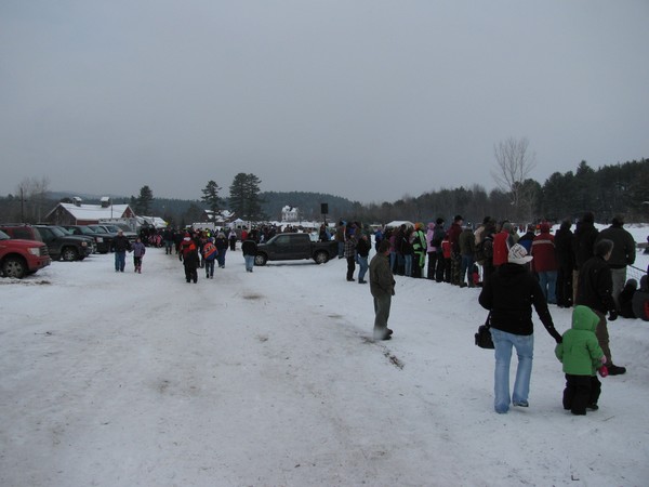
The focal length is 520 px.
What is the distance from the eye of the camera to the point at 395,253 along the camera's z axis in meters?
19.1

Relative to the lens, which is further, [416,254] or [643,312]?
[416,254]

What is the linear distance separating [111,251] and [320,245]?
668 inches

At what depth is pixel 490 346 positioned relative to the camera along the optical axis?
6.10 meters

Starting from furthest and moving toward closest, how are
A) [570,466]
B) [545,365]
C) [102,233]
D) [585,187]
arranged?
[585,187] → [102,233] → [545,365] → [570,466]

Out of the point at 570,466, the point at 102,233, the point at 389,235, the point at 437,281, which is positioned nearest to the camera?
the point at 570,466

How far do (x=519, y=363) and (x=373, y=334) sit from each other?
437 cm

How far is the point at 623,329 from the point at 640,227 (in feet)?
120

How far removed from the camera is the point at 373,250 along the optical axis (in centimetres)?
2861

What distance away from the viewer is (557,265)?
11.1 m

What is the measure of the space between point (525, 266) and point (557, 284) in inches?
234

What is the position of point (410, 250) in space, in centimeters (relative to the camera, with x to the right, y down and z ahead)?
(295, 24, 1791)

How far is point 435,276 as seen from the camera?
1684 centimetres

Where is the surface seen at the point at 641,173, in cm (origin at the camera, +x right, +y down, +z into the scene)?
(3582, -787, 5888)

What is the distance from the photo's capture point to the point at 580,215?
988cm

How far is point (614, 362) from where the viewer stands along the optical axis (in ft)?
25.6

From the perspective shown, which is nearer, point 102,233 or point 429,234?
point 429,234

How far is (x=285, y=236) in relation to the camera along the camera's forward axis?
89.0 feet

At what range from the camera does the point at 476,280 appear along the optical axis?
11.3 metres

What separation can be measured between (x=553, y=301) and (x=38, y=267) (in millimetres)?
17135

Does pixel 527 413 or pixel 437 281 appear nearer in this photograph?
pixel 527 413

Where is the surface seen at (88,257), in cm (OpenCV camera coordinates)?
(-1381, 79, 3050)

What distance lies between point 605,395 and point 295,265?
20495 millimetres
